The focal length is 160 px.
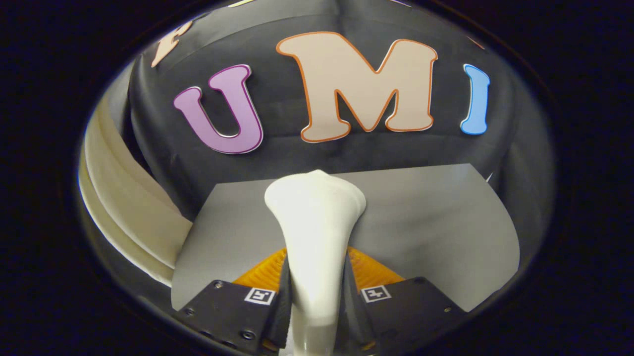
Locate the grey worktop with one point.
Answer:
(446, 222)

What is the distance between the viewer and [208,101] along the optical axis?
0.292 meters

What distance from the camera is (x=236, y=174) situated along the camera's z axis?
1.615 ft

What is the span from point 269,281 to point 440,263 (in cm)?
23.2

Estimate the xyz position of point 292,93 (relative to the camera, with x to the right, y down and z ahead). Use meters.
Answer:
(-0.067, -0.232, 0.311)

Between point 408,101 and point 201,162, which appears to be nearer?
point 408,101

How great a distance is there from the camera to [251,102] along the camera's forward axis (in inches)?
12.45

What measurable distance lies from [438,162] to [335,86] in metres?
0.460

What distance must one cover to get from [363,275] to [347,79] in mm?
390

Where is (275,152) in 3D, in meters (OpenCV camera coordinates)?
(-0.130, -0.093, 0.432)

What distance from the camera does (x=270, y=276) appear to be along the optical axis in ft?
0.286

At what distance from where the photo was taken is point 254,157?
44.4 cm

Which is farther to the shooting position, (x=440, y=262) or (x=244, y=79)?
(x=244, y=79)

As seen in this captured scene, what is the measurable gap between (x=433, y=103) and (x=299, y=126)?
38.7 cm

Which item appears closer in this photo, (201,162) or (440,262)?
(440,262)

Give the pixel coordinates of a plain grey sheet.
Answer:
(426,222)

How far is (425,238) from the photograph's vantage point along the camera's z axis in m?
0.197

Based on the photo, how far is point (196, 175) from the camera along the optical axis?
19.06 inches

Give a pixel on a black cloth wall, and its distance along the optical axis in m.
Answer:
[317, 153], 0.435 m

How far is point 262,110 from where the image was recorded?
0.338 meters
